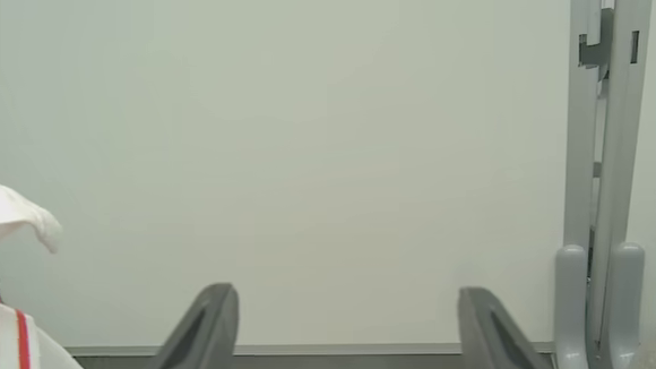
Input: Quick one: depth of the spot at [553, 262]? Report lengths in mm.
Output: 746 mm.
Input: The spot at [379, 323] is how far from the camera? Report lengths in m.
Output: 0.833 m.
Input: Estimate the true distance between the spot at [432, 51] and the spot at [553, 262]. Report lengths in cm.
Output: 32.4 cm.
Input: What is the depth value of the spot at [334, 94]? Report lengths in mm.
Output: 728 mm.
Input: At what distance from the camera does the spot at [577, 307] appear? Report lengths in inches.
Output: 29.3 in.
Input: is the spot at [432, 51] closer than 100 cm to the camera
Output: Yes.
